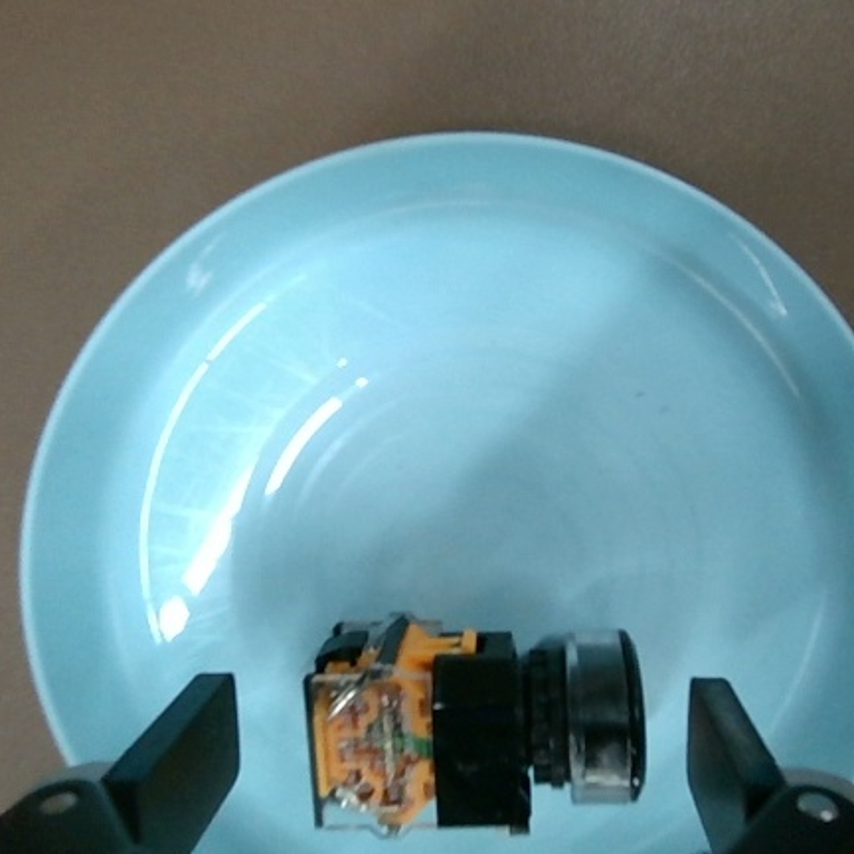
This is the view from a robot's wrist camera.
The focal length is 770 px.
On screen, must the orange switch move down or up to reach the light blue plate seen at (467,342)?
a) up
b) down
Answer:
a
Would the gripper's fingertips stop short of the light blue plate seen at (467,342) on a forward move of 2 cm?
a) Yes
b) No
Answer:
b
